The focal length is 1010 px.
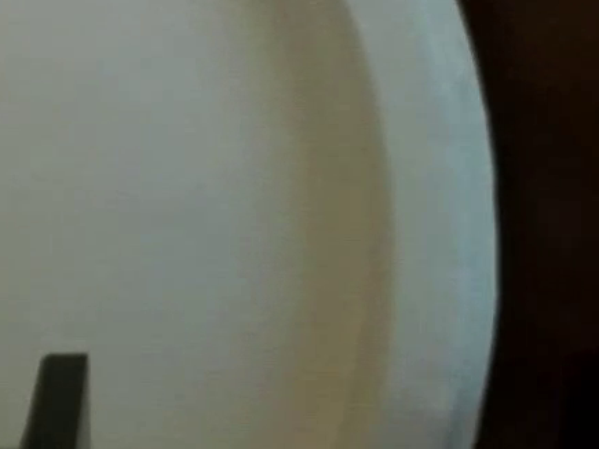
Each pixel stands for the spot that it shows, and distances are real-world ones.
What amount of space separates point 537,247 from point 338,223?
0.111 feet

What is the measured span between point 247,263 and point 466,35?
0.055 metres

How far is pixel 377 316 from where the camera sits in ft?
0.552

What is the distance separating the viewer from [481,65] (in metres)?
0.179

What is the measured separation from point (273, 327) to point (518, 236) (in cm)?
4.5

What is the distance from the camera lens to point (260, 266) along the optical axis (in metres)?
0.185

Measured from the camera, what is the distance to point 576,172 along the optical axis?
0.577ft

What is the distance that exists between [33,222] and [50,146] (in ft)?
0.053

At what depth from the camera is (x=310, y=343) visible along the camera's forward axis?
18.1 cm

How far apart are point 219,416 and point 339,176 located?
0.172ft

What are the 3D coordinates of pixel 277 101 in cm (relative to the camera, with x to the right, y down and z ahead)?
(-0.4, -2.1, 17.9)

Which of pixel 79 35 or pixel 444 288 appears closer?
pixel 444 288

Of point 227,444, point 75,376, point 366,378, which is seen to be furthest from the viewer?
point 227,444

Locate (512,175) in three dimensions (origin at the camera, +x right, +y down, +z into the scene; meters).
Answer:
(0.035, -0.008, 0.179)

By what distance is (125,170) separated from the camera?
0.194 m

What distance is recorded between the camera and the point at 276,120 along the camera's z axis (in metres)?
0.180

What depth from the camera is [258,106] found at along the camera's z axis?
0.596ft

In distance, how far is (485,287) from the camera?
164 mm

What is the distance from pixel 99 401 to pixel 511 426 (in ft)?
0.258

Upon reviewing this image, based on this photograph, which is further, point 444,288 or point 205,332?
point 205,332

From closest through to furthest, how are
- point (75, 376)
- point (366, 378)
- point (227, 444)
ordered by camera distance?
point (75, 376)
point (366, 378)
point (227, 444)

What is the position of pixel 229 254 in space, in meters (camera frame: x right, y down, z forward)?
(-0.013, 0.006, 0.187)

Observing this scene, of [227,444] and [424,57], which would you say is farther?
[227,444]
